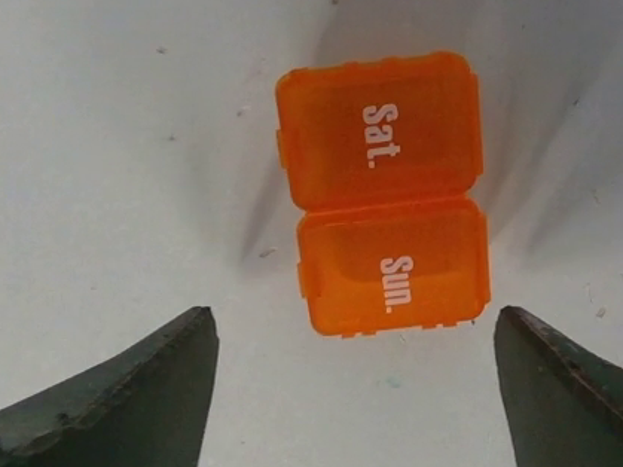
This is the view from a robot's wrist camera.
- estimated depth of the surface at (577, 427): 91 millimeters.
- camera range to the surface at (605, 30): 140 millimeters.
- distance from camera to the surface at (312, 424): 174 millimeters.
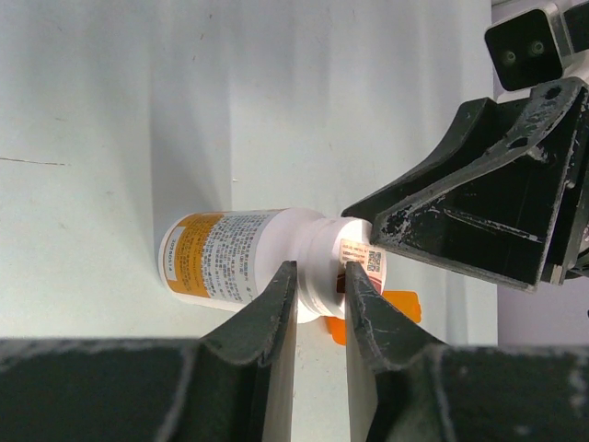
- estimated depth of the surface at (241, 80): 248 millimeters.
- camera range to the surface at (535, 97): 187 millimeters.
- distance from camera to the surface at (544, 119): 171 millimeters.
